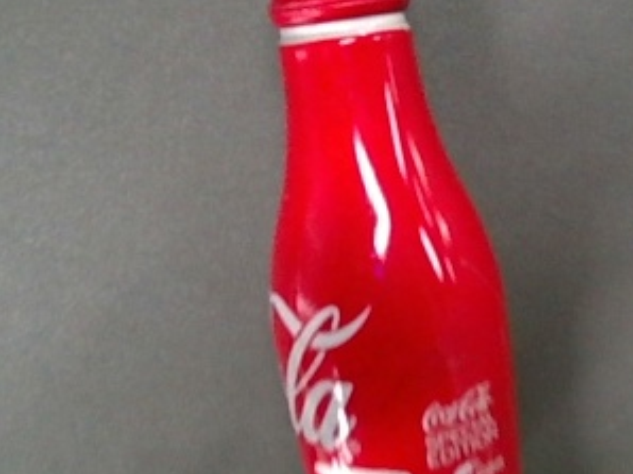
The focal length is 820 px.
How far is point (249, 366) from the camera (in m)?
0.21
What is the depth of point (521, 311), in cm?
21.3
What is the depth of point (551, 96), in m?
0.20
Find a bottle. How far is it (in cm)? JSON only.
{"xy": [389, 300], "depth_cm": 15.9}
